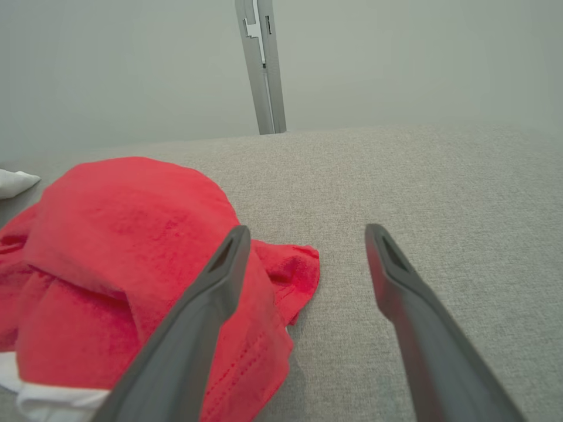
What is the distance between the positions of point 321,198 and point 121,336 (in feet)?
0.644

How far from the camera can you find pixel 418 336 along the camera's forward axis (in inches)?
2.51

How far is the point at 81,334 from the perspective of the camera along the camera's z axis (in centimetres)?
12.8

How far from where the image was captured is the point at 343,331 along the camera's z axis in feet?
0.578

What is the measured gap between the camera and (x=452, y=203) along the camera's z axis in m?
0.254

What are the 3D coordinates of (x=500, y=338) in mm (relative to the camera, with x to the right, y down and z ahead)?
(130, 76, 162)

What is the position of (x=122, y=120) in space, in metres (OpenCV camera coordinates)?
(-0.418, -0.238, 0.771)

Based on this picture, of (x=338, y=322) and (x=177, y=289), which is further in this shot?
(x=338, y=322)

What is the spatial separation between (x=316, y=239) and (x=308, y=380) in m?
0.105

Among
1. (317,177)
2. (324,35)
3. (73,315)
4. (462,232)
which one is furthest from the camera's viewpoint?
(324,35)

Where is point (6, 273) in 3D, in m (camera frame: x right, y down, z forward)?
(-0.177, 0.040, 0.188)

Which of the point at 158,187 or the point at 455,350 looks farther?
the point at 158,187

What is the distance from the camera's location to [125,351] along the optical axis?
0.126m

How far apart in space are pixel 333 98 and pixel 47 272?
0.690m

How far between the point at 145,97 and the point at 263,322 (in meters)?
0.758

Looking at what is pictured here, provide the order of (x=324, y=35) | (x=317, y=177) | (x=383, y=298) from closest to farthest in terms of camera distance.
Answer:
(x=383, y=298), (x=317, y=177), (x=324, y=35)

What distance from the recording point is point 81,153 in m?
0.464

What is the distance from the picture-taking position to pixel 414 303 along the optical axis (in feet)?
0.231

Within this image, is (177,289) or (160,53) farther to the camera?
(160,53)

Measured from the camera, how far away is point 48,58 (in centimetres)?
68.8

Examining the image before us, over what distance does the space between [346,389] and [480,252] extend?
143mm

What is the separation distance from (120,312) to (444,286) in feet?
0.636

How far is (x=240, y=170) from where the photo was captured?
34.1 cm
